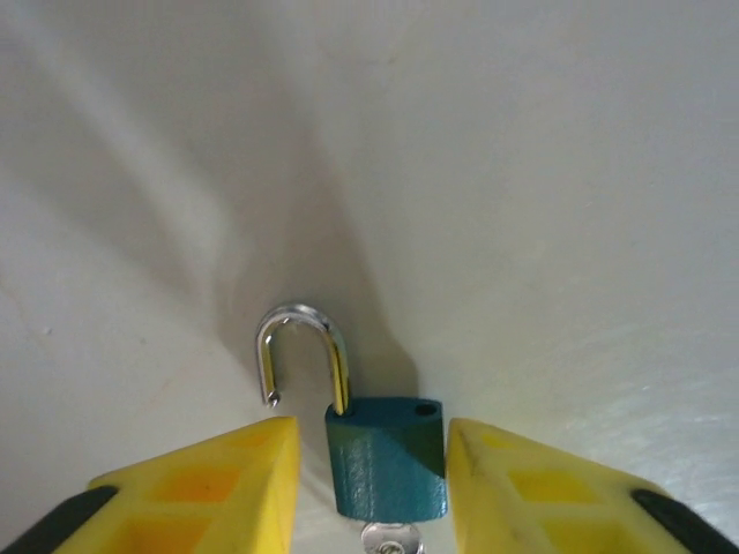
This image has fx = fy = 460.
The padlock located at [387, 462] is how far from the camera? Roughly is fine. 4 in
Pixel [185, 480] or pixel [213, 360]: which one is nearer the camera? pixel [185, 480]
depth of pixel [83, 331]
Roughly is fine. 4 in
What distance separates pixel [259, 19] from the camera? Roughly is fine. 3 in
